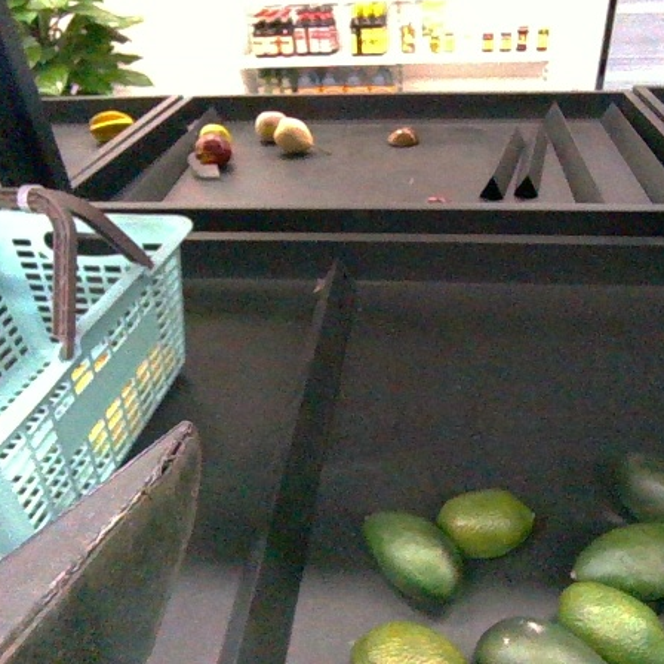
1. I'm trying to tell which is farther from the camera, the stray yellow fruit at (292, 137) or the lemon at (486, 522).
the stray yellow fruit
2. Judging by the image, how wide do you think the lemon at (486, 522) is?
Just about 6.7 centimetres.
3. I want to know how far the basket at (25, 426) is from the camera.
42.4 centimetres, roughly.
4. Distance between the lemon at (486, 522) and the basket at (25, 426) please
Best guess: 37.2 centimetres.
